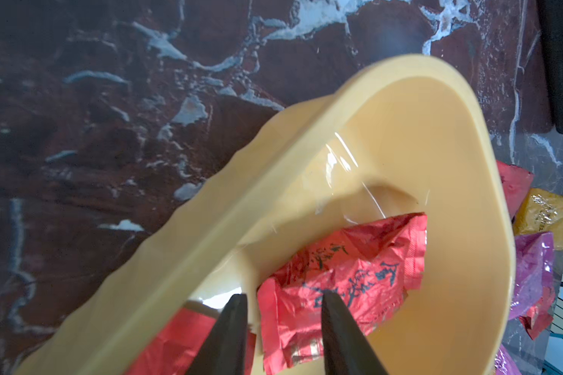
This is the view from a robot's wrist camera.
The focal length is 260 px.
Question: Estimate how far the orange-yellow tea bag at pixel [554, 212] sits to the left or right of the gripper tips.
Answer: Right: 280 millimetres

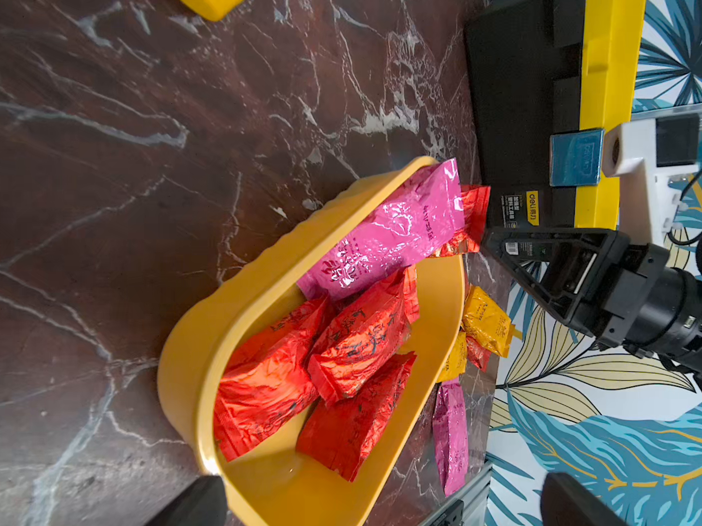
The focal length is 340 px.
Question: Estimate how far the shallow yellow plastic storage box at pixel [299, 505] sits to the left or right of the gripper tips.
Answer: Left: 53 millimetres

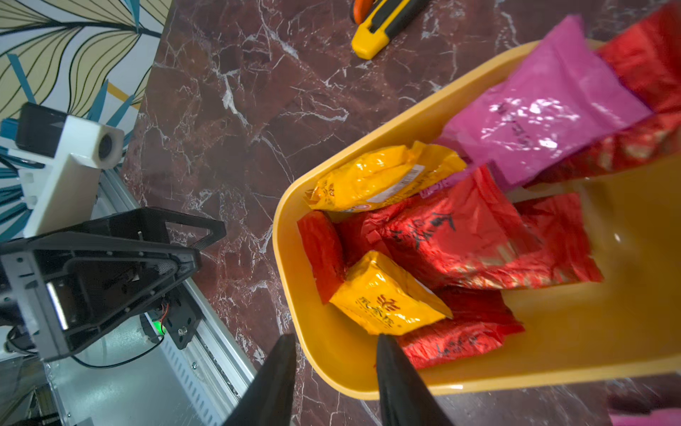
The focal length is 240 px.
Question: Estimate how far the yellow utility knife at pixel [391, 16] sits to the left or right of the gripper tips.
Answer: Right: 49 millimetres

